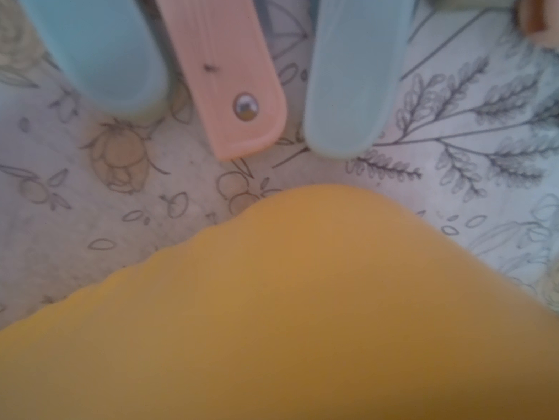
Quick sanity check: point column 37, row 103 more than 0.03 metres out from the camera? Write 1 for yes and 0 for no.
1
